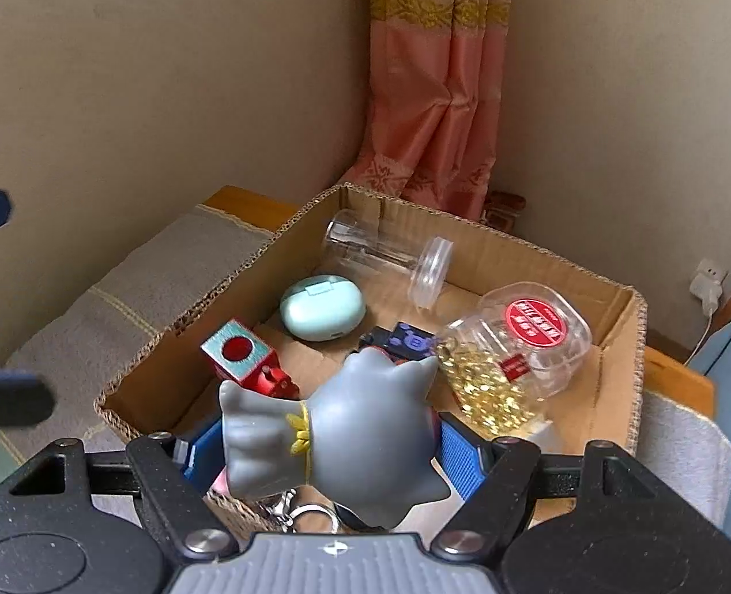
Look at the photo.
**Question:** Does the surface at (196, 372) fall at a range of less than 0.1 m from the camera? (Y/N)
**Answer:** N

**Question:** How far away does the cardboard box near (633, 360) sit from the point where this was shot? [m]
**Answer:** 0.23 m

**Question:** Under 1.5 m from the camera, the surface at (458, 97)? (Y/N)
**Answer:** Y

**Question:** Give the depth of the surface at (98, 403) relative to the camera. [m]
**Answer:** 0.18 m

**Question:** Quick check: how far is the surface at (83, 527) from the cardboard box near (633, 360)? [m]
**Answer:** 0.28 m

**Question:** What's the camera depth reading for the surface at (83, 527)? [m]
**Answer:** 0.05 m

